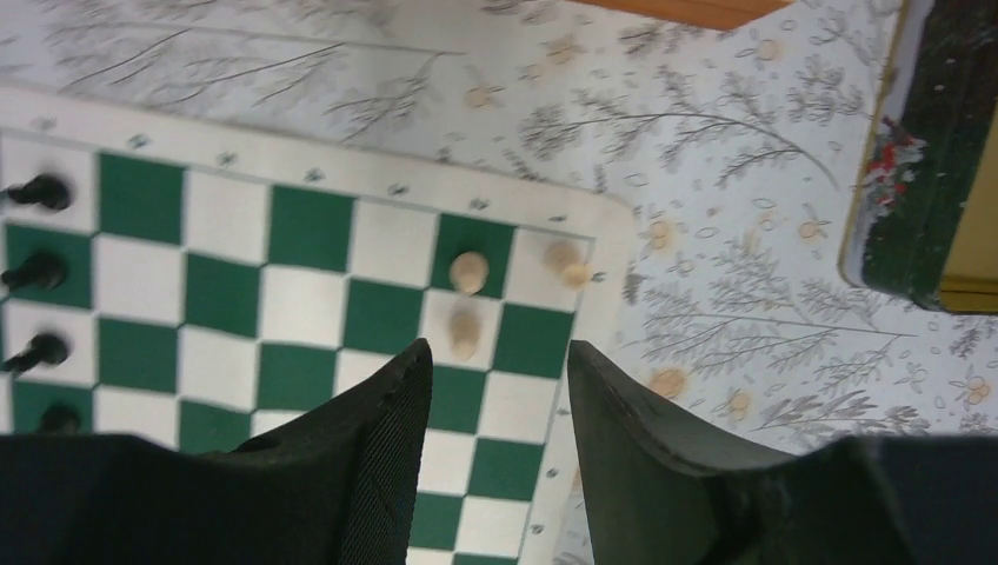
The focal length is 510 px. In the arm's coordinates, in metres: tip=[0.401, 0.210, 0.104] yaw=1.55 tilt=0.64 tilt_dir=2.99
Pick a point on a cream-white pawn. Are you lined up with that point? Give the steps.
Cream-white pawn: at (468, 267)
Going straight down, the gripper lands at: (485, 282)
Offset right in the image ≈ -0.008 m
Offset up in the image ≈ 0.008 m
Image right, in the arm's axes = (cos(yaw), sin(yaw)) = (cos(1.55), sin(1.55)) = (0.021, 1.000)
Image up, in the arm's axes = (-sin(yaw), cos(yaw)) = (-1.000, 0.021)
Move = offset right × image right + offset up × image up = -0.008 × (0.021, 1.000) + 0.008 × (-1.000, 0.021) = (-0.008, -0.008) m
Target = tip + move = (0.401, 0.210) + (-0.008, -0.008) = (0.393, 0.202) m
Distance to move = √((-0.008)² + (-0.008)²) = 0.011 m
Lined up (within 0.02 m)? 0.011 < 0.02, so yes
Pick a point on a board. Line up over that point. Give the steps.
Board: at (258, 246)
Going straight down, the gripper lands at: (485, 282)
Offset right in the image ≈ -0.102 m
Offset up in the image ≈ 0.019 m
Image right, in the arm's axes = (cos(yaw), sin(yaw)) = (cos(1.55), sin(1.55)) = (0.021, 1.000)
Image up, in the arm's axes = (-sin(yaw), cos(yaw)) = (-1.000, 0.021)
Move = offset right × image right + offset up × image up = -0.102 × (0.021, 1.000) + 0.019 × (-1.000, 0.021) = (-0.021, -0.102) m
Target = tip + move = (0.401, 0.210) + (-0.021, -0.102) = (0.380, 0.108) m
Distance to move = √((-0.021)² + (-0.102)²) = 0.104 m
Lined up before the move (within 0.02 m)? 0.104 ≥ 0.02, so no
